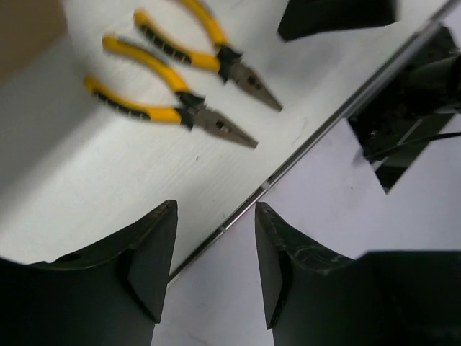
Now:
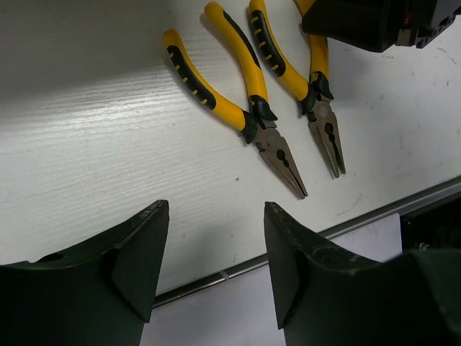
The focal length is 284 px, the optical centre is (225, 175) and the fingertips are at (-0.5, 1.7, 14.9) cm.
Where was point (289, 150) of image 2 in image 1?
[224, 118]
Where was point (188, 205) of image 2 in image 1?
[170, 195]
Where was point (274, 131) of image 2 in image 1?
[205, 110]
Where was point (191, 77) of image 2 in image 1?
[121, 105]
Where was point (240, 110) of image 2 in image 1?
[171, 109]
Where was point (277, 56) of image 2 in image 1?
[180, 50]
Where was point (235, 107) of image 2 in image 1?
[166, 109]
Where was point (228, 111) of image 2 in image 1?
[162, 114]
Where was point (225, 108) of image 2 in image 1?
[159, 113]
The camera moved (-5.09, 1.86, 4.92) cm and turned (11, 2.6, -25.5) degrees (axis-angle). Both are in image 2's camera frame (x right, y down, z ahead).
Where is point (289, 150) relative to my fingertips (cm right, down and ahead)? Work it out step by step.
Same point in image 1: (224, 118)
Lens distortion: small
With the camera's turn undone = (224, 118) rotated by (-11, -2.6, 25.5) degrees = (224, 174)
Shift in x = 224 - 289 = -65 px
Pixels from centre = 224 - 225 = -1 px
Depth = (focal length * move right - pixels from centre * move ahead) / shift = (284 * (-5.09) - (-1) * 4.92) / (-65) = (-1445.56 - (-4.92)) / (-65) = -1440.64 / (-65) = 22.2 cm
Right of the camera = (x - centre x) * depth / focal length = (289 - 225) * 22.2 / 284 = 5.0 cm
Down from the camera = (y - centre y) * depth / focal length = (150 - 175) * 22.2 / 284 = -2.0 cm
Offset = (right, down, depth) - fingertips = (5.0, -2.0, 22.2) - (-0.5, 1.7, 14.9) = (5.5, -3.7, 7.3) cm
Is that point where the fingertips would close? no
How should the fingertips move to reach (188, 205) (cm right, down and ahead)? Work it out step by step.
Same point in image 1: (170, 195)
Lens distortion: small
With the camera's turn undone = (170, 195) rotated by (-11, -2.6, 25.5) degrees = (140, 220)
Shift in x = 140 - 188 = -48 px
Pixels from centre = 140 - 225 = -85 px
Depth = (focal length * move right - pixels from centre * move ahead) / shift = (284 * (-5.09) - (-85) * 4.92) / (-48) = (-1445.56 - (-418.2)) / (-48) = -1027.36 / (-48) = 21.4 cm
Right of the camera = (x - centre x) * depth / focal length = (188 - 225) * 21.4 / 284 = -2.8 cm
Down from the camera = (y - centre y) * depth / focal length = (205 - 175) * 21.4 / 284 = 2.3 cm
Offset = (right, down, depth) - fingertips = (-2.8, 2.3, 21.4) - (-0.5, 1.7, 14.9) = (-2.3, 0.6, 6.5) cm
Is that point where the fingertips would close? no
